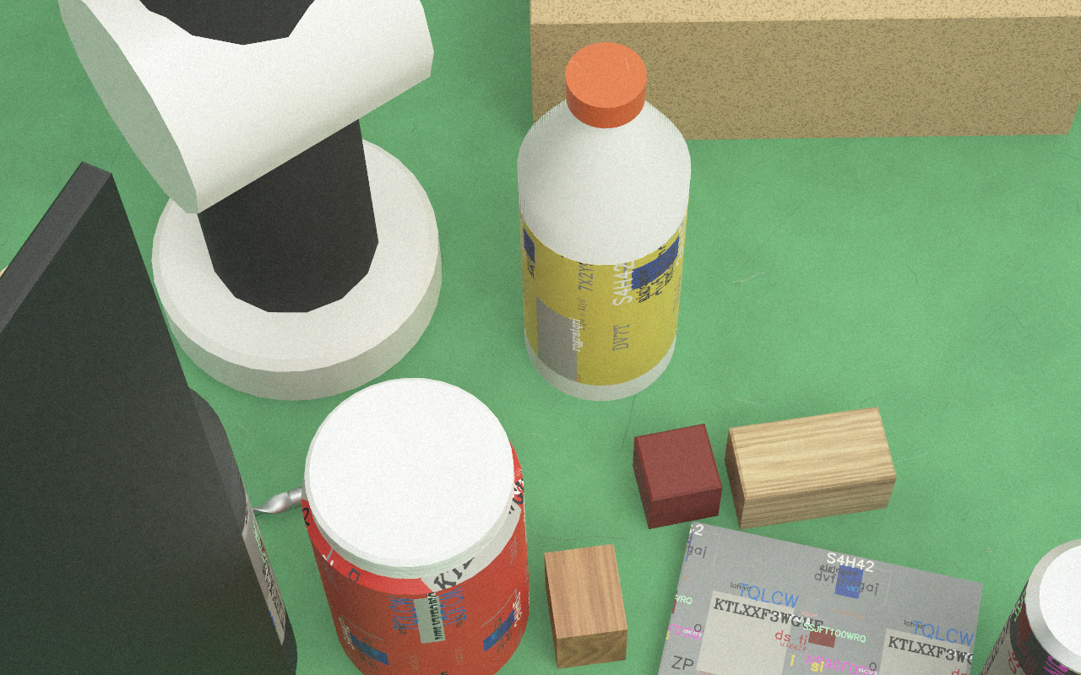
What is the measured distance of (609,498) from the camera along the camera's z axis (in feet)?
2.868

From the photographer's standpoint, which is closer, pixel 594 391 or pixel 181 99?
pixel 181 99

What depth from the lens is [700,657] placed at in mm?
826

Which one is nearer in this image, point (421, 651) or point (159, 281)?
point (421, 651)

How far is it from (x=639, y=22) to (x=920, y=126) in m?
0.159

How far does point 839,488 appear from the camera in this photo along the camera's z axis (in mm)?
842

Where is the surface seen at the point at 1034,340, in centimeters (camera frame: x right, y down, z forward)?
(22.3, 0.1, 90.9)

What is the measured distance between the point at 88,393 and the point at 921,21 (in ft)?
1.656

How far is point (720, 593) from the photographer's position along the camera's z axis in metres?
0.840

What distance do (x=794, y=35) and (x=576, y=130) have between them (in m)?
0.177

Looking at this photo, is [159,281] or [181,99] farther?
[159,281]

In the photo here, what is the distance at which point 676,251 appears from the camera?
0.819 meters

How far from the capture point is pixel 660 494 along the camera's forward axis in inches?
33.11

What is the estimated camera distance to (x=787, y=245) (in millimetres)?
936

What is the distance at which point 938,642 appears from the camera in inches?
32.60

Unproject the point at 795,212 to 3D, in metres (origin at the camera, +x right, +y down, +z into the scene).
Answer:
(0.120, -0.059, 0.945)

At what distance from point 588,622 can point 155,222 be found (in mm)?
296
